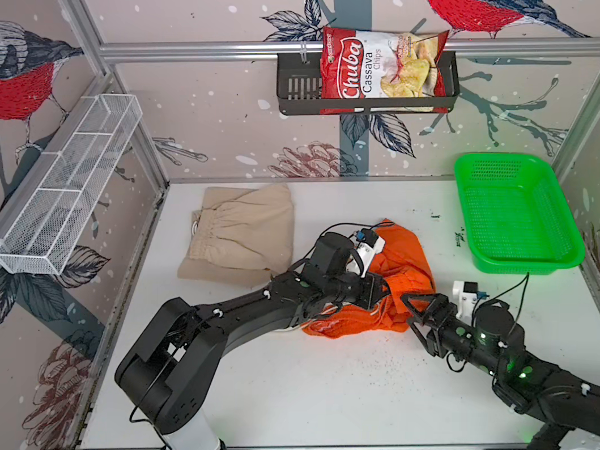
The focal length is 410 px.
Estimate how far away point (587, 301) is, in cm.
98.5
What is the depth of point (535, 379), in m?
0.62
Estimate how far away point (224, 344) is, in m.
0.47
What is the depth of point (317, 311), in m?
0.69
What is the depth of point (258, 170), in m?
1.26
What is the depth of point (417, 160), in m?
1.24
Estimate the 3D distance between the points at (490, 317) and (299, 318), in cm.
30.1
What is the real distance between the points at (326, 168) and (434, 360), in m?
0.63
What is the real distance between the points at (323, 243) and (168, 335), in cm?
29.1
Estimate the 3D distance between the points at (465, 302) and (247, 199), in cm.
64.1
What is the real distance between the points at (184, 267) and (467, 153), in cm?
84.3
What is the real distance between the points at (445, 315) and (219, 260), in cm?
57.6
